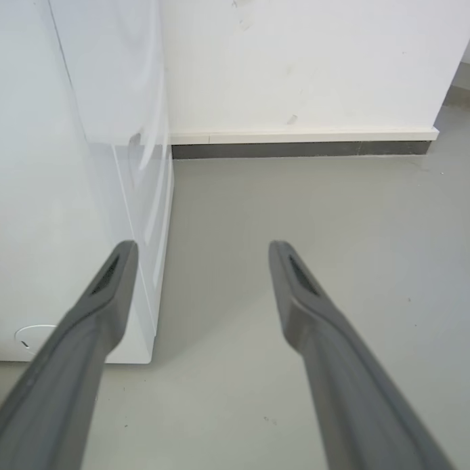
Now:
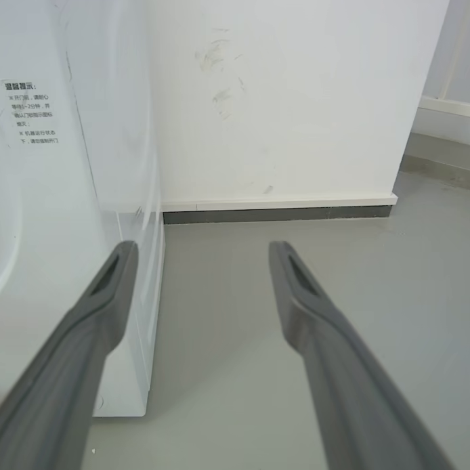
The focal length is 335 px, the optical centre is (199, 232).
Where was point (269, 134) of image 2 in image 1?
[298, 49]
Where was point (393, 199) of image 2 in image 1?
[433, 133]
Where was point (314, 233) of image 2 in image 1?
[340, 171]
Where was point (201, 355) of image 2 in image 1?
[212, 301]
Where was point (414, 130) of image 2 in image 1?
[465, 57]
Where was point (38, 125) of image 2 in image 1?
out of view
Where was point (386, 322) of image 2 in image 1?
[418, 271]
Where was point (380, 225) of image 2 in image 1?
[416, 164]
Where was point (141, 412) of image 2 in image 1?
[146, 359]
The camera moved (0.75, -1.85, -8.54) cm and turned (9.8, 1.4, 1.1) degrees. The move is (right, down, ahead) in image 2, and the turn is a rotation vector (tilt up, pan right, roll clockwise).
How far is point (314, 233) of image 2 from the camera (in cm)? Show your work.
Same point in image 1: (340, 171)
Lens distortion: small
Without the rotation = (340, 171) rotated by (-9.8, -1.4, -1.1) degrees = (328, 227)
Parallax in x = 328 - 314 = 14 px
Pixels from centre = 328 - 199 = 129 px
Depth = (focal length * move right - pixels from centre * move ahead) / parallax = (335 * 0.75 - 129 * (-8.54)) / 14 = (251.25 - (-1101.66)) / 14 = 1352.91 / 14 = 96.6 cm
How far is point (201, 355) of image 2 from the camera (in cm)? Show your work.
Same point in image 1: (212, 301)
Lens distortion: small
Without the rotation = (212, 301) rotated by (-9.8, -1.4, -1.1) degrees = (206, 363)
Parallax in y = 363 - 355 = 8 px, too small to triangulate
Estimated depth: about 65.6 cm
